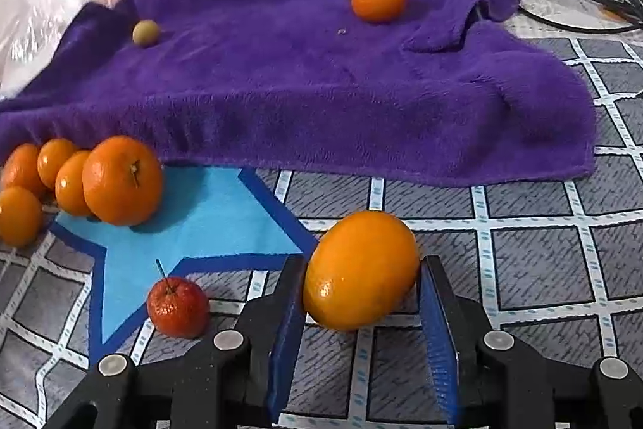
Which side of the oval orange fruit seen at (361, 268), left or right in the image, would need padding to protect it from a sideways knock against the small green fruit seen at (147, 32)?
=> left
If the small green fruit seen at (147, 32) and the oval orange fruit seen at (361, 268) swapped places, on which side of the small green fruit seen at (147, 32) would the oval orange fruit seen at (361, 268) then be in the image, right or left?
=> left
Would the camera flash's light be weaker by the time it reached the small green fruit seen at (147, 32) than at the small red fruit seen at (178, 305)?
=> yes
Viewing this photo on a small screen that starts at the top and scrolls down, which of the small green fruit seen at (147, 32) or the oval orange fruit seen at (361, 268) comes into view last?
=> the oval orange fruit
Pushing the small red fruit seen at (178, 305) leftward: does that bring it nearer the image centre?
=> no
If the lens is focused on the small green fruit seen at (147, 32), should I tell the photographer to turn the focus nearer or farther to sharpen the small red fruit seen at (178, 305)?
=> nearer
